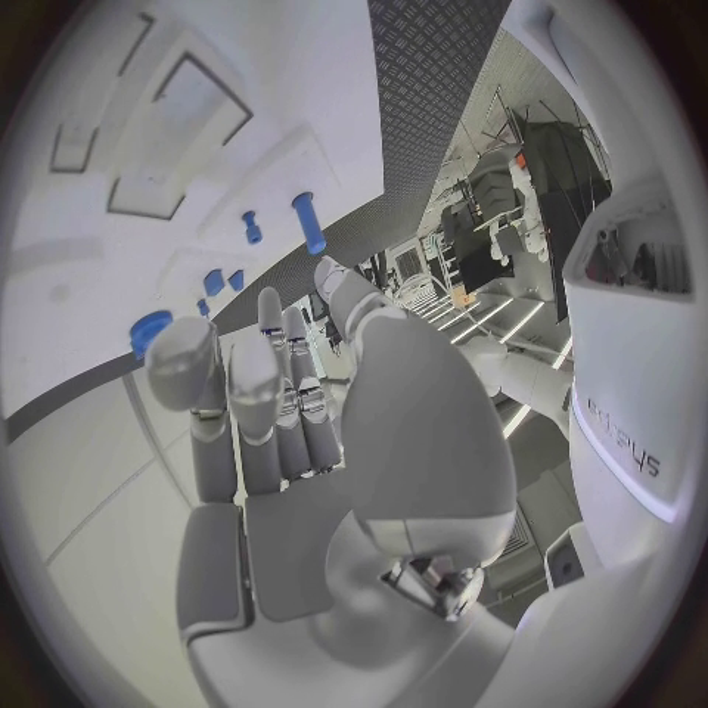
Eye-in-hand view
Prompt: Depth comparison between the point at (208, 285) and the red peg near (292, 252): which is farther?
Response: I can't find the red peg in this picture.

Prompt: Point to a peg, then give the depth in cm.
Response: (307, 221), 15.3 cm

